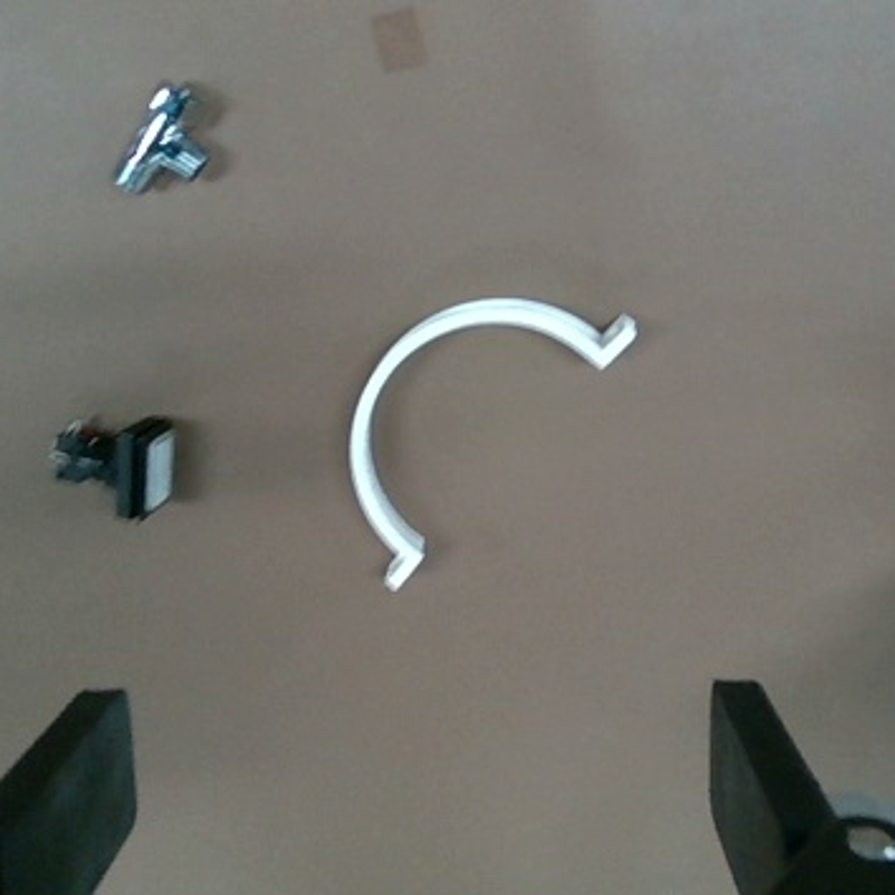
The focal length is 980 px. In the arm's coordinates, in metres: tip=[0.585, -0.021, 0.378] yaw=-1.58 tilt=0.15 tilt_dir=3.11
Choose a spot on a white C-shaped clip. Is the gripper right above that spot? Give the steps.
White C-shaped clip: at (595, 347)
Where the gripper would land: (470, 283)
Offset right in the image ≈ 0.065 m
Offset up in the image ≈ -0.032 m
Image right, in the arm's axes = (cos(yaw), sin(yaw)) = (cos(-1.58), sin(-1.58)) = (-0.009, -1.000)
Image up, in the arm's axes = (-sin(yaw), cos(yaw)) = (1.000, -0.009)
Move = offset right · image right + offset up · image up = 0.065 · (-0.009, -1.000) + (-0.032) · (1.000, -0.009) = (-0.033, -0.065) m
New position = tip + move = (0.585, -0.021) + (-0.033, -0.065) = (0.552, -0.086) m
Length of the move = √((-0.033)² + (-0.065)²) = 0.073 m
Lined up (within 0.02 m)? 0.073 ≥ 0.02, so no
